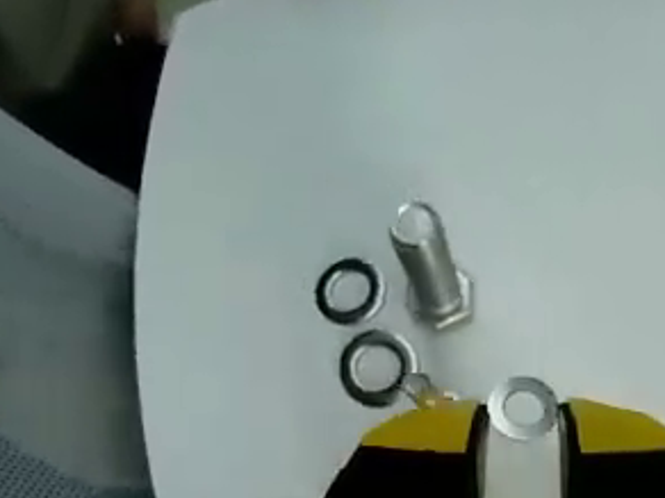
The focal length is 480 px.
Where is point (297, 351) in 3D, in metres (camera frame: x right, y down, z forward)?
(-0.019, 0.049, 0.231)

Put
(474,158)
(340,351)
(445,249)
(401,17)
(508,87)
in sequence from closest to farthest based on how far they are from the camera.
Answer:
1. (445,249)
2. (340,351)
3. (474,158)
4. (508,87)
5. (401,17)

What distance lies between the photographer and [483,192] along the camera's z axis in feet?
0.788

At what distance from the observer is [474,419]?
3.81 inches

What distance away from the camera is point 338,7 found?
39.0cm

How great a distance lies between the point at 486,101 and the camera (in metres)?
0.274

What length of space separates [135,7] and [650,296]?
968 millimetres

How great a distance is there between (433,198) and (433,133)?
1.94 inches

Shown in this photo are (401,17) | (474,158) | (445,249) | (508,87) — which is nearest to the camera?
(445,249)

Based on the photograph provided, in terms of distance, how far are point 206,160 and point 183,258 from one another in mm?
77

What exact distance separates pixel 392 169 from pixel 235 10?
30.2 centimetres

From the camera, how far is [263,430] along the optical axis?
0.216 metres

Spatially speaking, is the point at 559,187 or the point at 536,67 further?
the point at 536,67

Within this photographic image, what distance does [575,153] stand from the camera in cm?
23.3

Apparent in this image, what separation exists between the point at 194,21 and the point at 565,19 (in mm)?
378

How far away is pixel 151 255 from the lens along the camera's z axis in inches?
11.75

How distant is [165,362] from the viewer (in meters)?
0.254

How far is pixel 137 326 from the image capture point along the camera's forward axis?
0.274 meters

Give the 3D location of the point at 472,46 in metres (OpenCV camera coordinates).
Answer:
(0.093, -0.143, 0.307)

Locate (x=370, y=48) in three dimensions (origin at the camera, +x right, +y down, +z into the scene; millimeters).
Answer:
(22, -148, 340)

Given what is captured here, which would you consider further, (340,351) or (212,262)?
(212,262)

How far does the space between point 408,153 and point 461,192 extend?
0.143ft

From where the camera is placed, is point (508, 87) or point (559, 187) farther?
point (508, 87)
